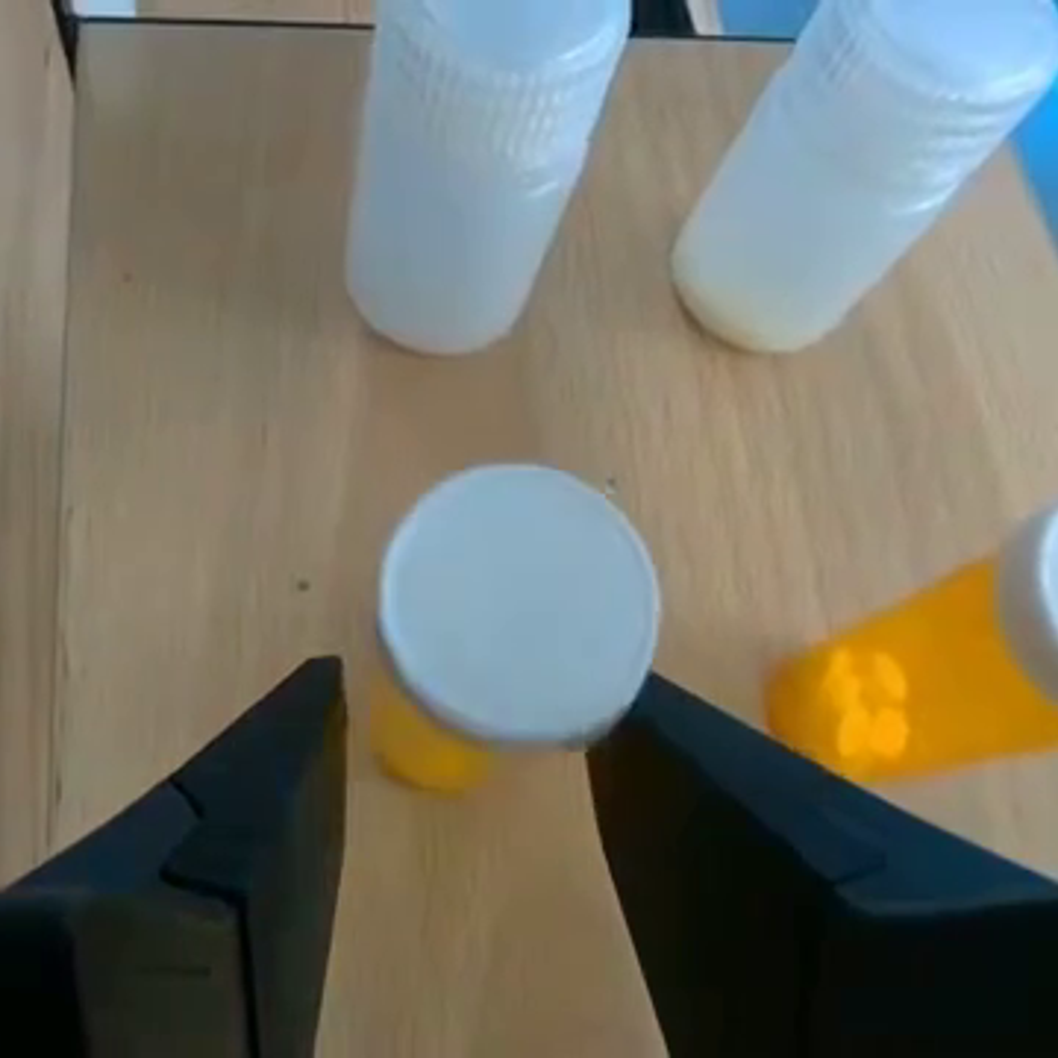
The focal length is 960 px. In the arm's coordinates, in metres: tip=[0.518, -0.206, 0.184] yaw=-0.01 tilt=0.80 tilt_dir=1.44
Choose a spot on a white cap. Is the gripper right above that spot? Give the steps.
White cap: at (518, 592)
Spot straight below the gripper: (481, 691)
Gap right in the picture ~ -0.002 m
Gap up in the picture ~ 0.002 m
Picture right, in the arm's axes = (cos(yaw), sin(yaw)) = (cos(-0.01), sin(-0.01)) = (1.000, -0.010)
Picture up, in the arm's axes = (-sin(yaw), cos(yaw)) = (0.010, 1.000)
Move = gap right * picture right + gap up * picture up = -0.002 * (1.000, -0.010) + 0.002 * (0.010, 1.000) = (-0.002, 0.002) m
Goal = tip + move = (0.518, -0.206) + (-0.002, 0.002) = (0.516, -0.204) m
Distance to move = sqrt((-0.002)**2 + 0.002**2) = 0.003 m
Lined up (within 0.02 m)? 0.003 < 0.02, so yes
